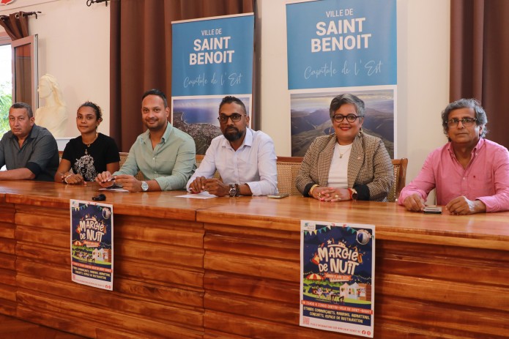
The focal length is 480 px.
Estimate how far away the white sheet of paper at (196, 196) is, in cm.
238.3
